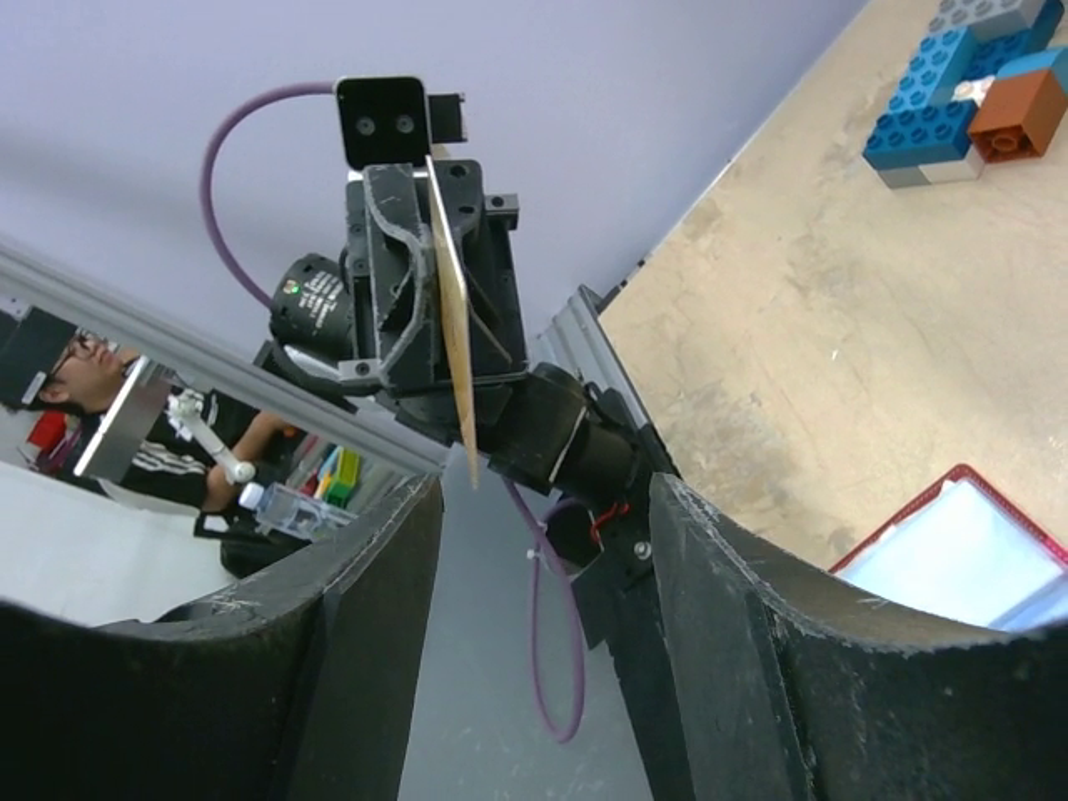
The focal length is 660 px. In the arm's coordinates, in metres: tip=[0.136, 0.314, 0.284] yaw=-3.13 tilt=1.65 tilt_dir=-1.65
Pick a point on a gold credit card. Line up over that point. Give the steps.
Gold credit card: pixel (451, 271)
Where the gripper would land: (1035, 761)
Offset right in the image ≈ -0.002 m
Offset up in the image ≈ 0.063 m
Image right, in the arm's axes = (cos(yaw), sin(yaw)) = (cos(-3.13), sin(-3.13)) = (-1.000, -0.012)
Image up, in the arm's axes = (-sin(yaw), cos(yaw)) = (0.012, -1.000)
Move = offset right × image right + offset up × image up = -0.002 × (-1.000, -0.012) + 0.063 × (0.012, -1.000) = (0.003, -0.063) m
New position = tip + move = (0.136, 0.314) + (0.003, -0.063) = (0.139, 0.251) m
Length of the move = √(0.003² + (-0.063)²) = 0.063 m
Already lined up (within 0.02 m)? 0.063 ≥ 0.02, so no
